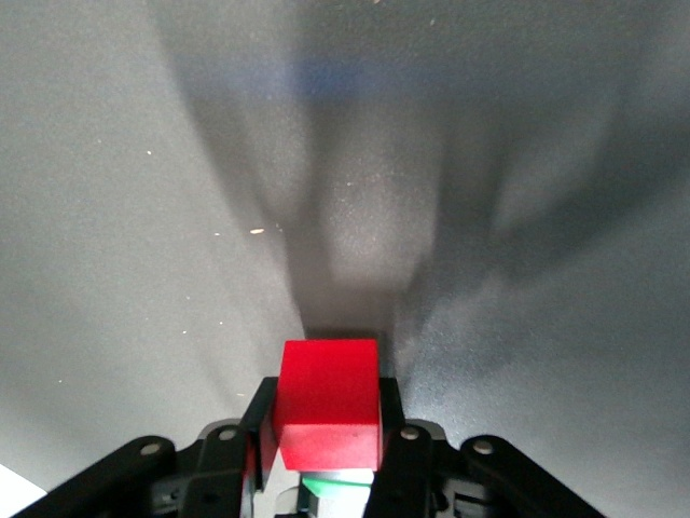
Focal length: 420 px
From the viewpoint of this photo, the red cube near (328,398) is 13.3 centimetres away.
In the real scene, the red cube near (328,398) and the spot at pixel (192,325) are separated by 7.9 centimetres, point to point.
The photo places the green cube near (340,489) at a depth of 16.4 centimetres.
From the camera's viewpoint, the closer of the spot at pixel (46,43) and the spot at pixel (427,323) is the spot at pixel (46,43).
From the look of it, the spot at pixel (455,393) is 18.9 centimetres from the camera.
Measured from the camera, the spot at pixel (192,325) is 18.1 centimetres away.
